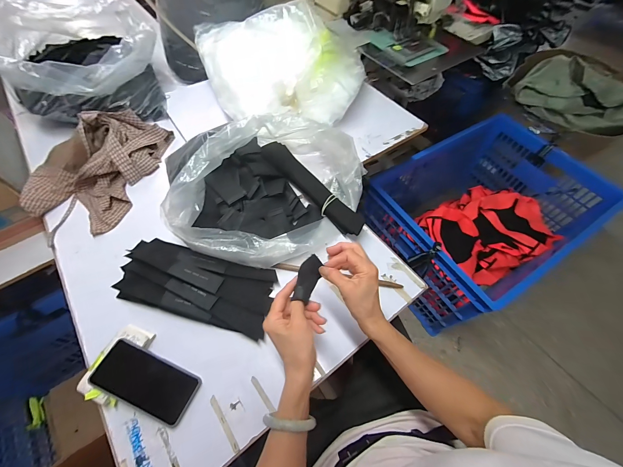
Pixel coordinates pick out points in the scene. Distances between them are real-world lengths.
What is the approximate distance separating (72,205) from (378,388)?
0.836 meters

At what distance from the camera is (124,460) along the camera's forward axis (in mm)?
413

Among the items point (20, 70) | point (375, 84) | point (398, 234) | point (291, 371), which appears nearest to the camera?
point (291, 371)

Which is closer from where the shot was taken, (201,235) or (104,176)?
(201,235)

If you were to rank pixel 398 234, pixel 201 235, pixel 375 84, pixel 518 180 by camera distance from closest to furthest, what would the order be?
1. pixel 201 235
2. pixel 375 84
3. pixel 398 234
4. pixel 518 180

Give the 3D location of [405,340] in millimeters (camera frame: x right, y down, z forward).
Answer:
(135, 153, 381)

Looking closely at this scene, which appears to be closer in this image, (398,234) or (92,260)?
(92,260)

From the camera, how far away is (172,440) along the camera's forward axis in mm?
427

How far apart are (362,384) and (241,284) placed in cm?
33.1

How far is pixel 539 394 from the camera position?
3.542ft

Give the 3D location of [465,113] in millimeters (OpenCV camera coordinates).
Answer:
(892, -699, 1544)

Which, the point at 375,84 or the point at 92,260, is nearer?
the point at 92,260

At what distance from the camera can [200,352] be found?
493 millimetres

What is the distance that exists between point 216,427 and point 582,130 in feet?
5.577

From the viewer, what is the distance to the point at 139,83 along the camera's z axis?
799 mm

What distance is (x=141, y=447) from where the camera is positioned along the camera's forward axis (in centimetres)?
42.2

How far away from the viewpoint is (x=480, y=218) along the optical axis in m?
1.281

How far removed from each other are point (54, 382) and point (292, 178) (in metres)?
1.223

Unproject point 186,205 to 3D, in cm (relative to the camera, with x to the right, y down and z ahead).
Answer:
(-25.2, -5.6, 53.7)

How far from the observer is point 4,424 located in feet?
2.880

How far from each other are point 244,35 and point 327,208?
492mm

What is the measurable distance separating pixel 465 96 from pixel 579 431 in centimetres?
158.9

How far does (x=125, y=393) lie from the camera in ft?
1.479
